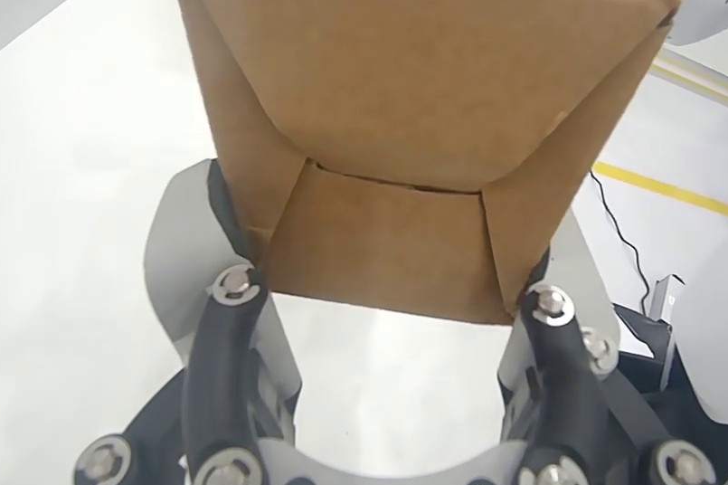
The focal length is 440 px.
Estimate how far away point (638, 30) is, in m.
0.065
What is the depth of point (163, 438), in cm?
7.9
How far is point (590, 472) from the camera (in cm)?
6.4
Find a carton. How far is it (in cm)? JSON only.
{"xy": [422, 64], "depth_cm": 7.3}
